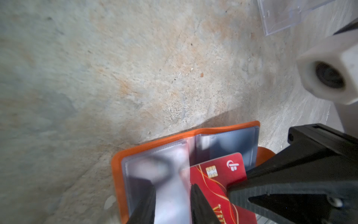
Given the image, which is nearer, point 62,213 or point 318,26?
point 62,213

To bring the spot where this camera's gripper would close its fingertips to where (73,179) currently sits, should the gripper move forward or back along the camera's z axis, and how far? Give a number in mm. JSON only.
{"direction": "back", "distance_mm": 20}

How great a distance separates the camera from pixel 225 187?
0.11 meters

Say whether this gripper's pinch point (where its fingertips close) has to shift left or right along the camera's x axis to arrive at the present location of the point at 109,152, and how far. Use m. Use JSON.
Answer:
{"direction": "left", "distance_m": 0.041}

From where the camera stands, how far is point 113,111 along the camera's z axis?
80 mm

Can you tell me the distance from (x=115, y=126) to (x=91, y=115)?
15 mm

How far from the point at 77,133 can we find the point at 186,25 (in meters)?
0.10

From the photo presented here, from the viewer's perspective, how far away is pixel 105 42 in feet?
0.24

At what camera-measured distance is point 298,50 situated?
0.22 m

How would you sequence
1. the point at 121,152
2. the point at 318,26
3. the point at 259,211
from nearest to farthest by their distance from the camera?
the point at 121,152 < the point at 259,211 < the point at 318,26

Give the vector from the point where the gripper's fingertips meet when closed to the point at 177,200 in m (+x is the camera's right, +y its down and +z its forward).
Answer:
(0.006, 0.017, 0.018)

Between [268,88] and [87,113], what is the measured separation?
225 millimetres

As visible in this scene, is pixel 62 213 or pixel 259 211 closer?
pixel 62 213

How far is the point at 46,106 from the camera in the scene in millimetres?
63

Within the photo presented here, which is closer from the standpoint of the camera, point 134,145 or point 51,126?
point 51,126

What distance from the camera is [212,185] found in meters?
0.11

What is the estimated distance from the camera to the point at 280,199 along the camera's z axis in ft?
0.37

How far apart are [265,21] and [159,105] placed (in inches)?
6.49

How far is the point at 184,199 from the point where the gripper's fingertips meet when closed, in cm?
3.0

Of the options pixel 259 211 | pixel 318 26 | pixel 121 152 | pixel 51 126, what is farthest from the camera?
pixel 318 26

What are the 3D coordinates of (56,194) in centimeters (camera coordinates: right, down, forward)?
(-6.6, 4.0, 7.1)

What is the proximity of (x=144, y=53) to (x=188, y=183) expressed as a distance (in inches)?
4.16

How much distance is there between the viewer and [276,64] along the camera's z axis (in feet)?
0.60

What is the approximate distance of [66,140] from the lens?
0.07 metres

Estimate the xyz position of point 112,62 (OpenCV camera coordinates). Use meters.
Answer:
(-0.036, -0.032, 0.075)

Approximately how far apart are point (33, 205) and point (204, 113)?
0.422 ft

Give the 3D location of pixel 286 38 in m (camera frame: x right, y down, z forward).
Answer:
(0.172, -0.113, 0.188)
